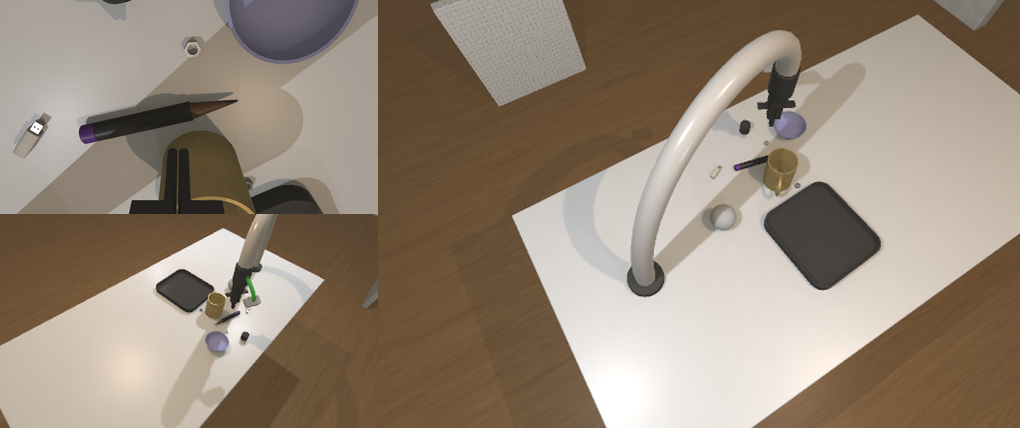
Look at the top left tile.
> Depth of the spot at <35, 172> from the viewer? [centimetres]
27.9 cm
> How far is the spot at <6, 101> from where the picture was taken? [centimetres]
24.5 cm
> Tell me which of the marker at <148, 119> and the mug at <212, 171> is more distant from the lens.
The marker
